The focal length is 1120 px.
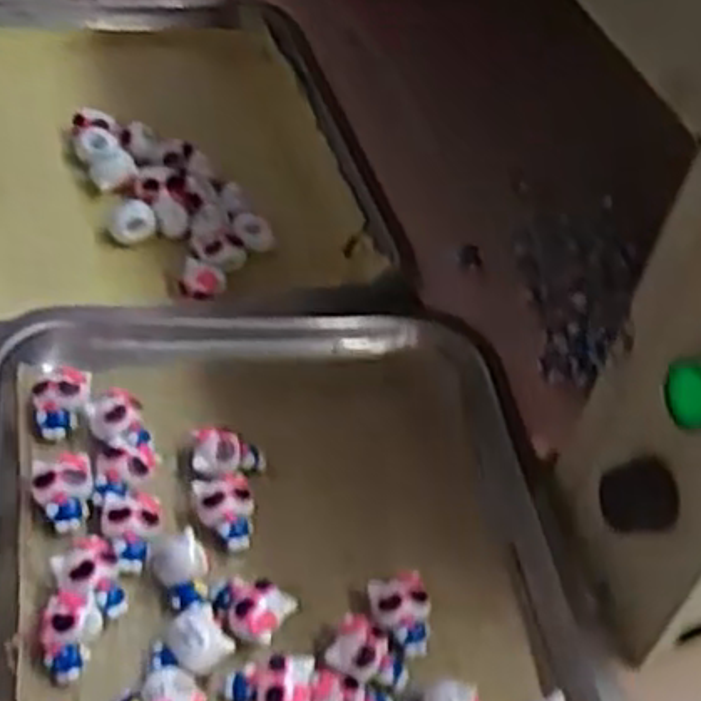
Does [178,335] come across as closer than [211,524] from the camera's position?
No

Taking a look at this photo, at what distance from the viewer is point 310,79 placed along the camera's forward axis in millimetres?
758

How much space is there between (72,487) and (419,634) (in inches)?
6.47

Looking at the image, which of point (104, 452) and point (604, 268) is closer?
point (104, 452)

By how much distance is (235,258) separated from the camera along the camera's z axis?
62.6 centimetres

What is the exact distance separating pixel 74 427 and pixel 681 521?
0.907 ft

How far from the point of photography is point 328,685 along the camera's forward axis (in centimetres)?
44.1

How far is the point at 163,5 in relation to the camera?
2.704 feet

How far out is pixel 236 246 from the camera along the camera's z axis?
24.63 inches

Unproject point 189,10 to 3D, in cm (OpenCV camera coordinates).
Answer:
(-11.6, -24.5, 83.0)

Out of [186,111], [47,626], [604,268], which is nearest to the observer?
[47,626]

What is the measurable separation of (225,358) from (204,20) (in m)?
0.35

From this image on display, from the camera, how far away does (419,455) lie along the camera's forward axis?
0.55 m

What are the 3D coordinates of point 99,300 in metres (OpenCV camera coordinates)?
(-0.129, -0.026, 0.583)

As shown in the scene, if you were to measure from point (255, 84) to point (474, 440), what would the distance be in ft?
1.06

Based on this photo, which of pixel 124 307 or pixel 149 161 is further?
pixel 149 161

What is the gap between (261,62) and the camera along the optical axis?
2.538 ft

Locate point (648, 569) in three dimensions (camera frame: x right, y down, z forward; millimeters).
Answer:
(127, 94, 472)

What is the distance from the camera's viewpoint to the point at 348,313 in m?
0.60

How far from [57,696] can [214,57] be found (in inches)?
18.90

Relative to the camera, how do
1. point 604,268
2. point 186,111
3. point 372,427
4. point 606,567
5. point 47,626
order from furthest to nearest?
point 186,111, point 604,268, point 372,427, point 606,567, point 47,626

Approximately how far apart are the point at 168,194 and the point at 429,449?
22.3 centimetres

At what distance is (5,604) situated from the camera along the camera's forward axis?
46.1cm
